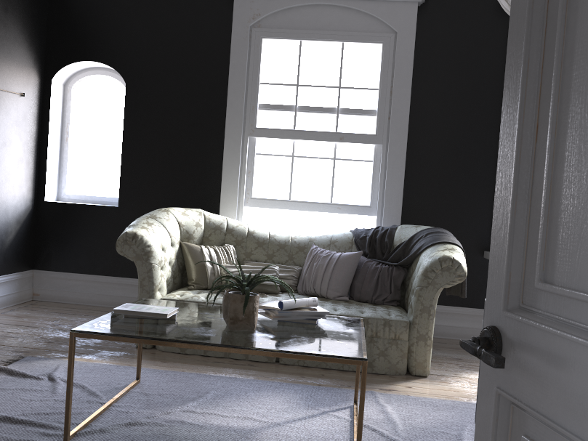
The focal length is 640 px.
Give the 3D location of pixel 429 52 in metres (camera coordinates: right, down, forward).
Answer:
(1.36, -1.69, 6.53)

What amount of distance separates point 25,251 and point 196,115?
91.2 inches

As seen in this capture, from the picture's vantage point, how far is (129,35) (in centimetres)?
680

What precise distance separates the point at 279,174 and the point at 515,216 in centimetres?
536

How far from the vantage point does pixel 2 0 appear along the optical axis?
6.01m

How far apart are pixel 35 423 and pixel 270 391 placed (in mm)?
1512

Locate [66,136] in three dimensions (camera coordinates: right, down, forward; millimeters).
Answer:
(-2560, -949, 7199)

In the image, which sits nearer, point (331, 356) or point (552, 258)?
point (552, 258)

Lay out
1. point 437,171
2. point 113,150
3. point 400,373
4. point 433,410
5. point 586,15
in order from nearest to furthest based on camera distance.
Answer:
1. point 586,15
2. point 433,410
3. point 400,373
4. point 437,171
5. point 113,150

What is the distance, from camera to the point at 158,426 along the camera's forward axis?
11.3ft

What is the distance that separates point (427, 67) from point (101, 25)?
344 centimetres

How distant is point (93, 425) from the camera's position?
3383 mm

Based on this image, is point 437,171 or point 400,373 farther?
point 437,171

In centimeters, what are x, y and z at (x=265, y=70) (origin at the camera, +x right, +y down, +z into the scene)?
(-29, -154, 660)

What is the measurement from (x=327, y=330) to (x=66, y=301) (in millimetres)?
4228

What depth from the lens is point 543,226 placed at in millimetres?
1272

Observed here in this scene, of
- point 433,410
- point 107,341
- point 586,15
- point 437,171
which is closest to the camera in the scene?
point 586,15

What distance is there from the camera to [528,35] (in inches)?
53.2

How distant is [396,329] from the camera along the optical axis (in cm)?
496

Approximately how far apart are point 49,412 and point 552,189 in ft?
10.2

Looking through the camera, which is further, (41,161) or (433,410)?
(41,161)

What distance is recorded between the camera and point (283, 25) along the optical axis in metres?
6.56

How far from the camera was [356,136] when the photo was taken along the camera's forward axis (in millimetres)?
6505
